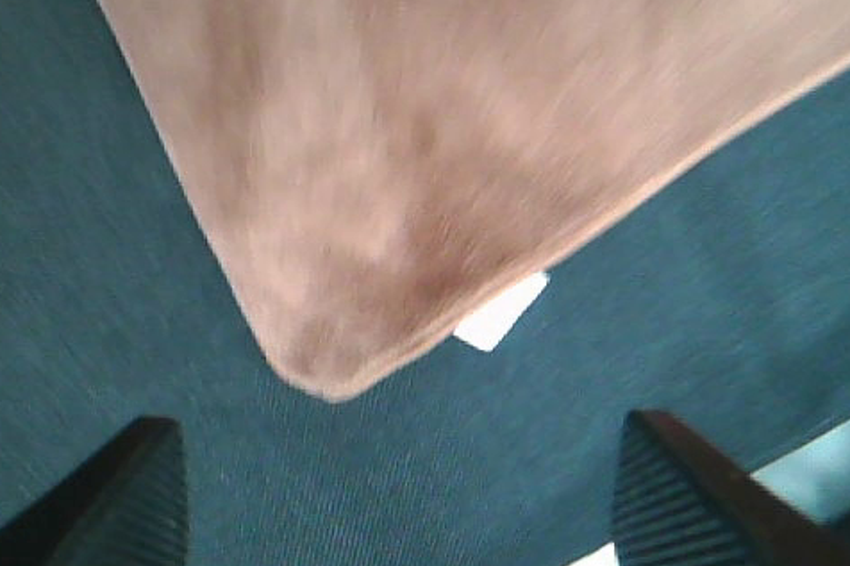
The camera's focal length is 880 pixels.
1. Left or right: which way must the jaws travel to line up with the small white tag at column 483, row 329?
right
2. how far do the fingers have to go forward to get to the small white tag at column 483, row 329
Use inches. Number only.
5.8
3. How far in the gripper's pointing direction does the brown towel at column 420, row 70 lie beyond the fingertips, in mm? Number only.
142
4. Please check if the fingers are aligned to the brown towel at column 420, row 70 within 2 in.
yes
